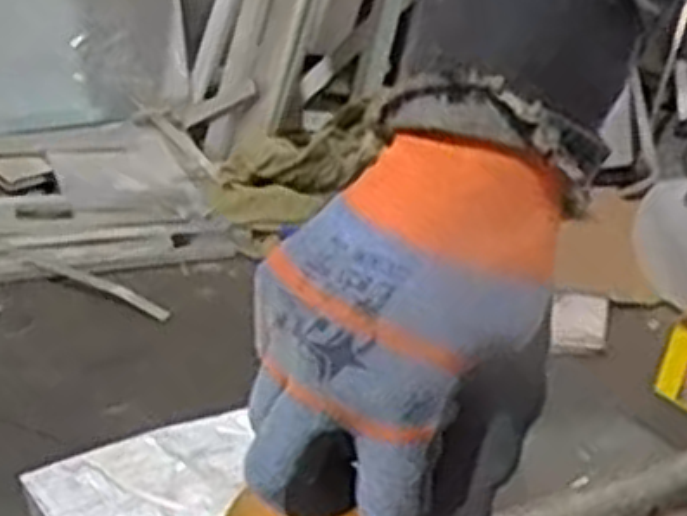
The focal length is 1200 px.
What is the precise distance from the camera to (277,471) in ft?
1.325

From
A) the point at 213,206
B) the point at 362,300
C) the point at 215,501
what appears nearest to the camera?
the point at 362,300

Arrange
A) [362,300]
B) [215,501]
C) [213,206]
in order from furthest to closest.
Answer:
[213,206] > [215,501] > [362,300]

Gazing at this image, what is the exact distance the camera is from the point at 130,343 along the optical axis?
1.869 m

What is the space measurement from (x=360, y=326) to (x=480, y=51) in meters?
0.099

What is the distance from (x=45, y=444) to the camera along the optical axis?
166.8cm

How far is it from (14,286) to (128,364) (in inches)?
11.17

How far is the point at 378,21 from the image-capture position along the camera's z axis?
248.8 cm

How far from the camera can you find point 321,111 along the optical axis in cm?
244.3

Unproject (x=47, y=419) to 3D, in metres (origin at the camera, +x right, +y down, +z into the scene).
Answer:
(-0.430, 0.234, 1.706)

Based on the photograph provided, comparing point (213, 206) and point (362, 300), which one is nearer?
point (362, 300)

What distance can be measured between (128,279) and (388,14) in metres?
0.821

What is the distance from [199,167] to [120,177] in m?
0.151

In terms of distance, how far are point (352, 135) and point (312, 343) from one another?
1839 millimetres

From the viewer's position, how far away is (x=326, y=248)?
41.7cm

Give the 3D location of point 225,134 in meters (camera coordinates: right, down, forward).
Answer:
(-0.229, -0.238, 2.341)

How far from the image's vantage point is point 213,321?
193.2cm

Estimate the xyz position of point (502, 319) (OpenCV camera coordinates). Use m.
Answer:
(0.050, 0.020, 0.401)

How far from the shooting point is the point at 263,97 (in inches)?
90.07

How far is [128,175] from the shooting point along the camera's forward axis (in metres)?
2.246

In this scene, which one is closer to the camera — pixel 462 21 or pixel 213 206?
pixel 462 21

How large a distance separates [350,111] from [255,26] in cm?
25.3
